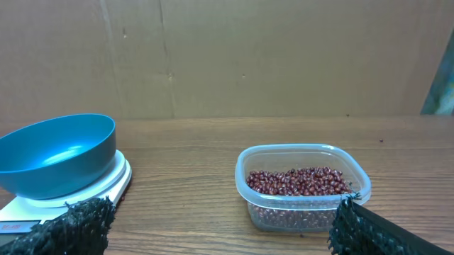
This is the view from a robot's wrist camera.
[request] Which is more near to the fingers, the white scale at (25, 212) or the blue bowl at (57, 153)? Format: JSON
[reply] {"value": "white scale"}
